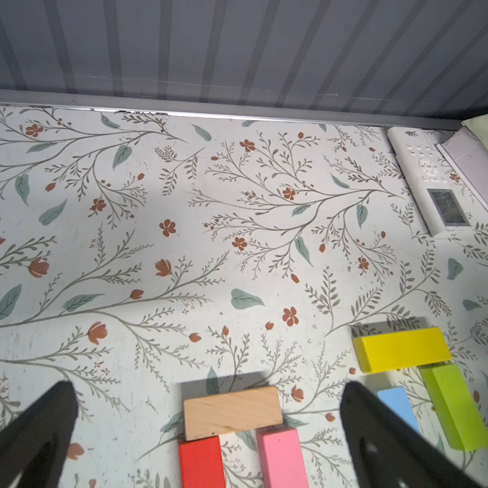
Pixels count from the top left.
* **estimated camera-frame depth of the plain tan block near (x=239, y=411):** 216 mm
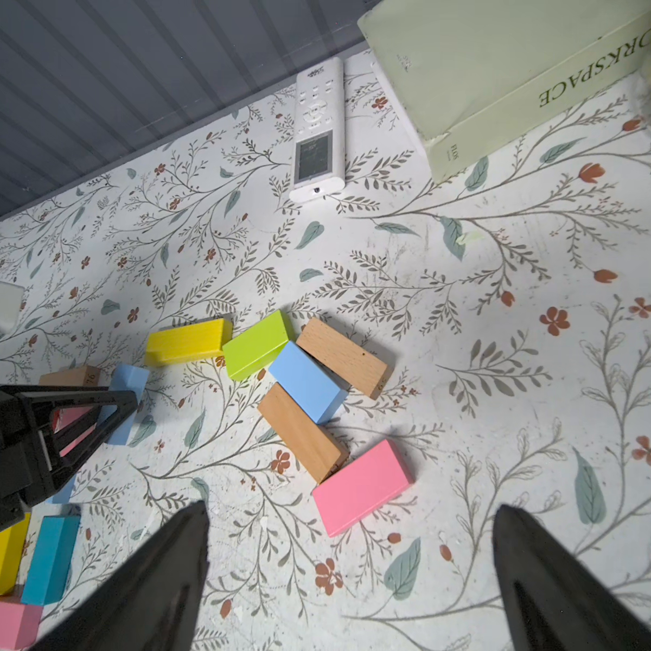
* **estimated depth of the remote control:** 336 mm
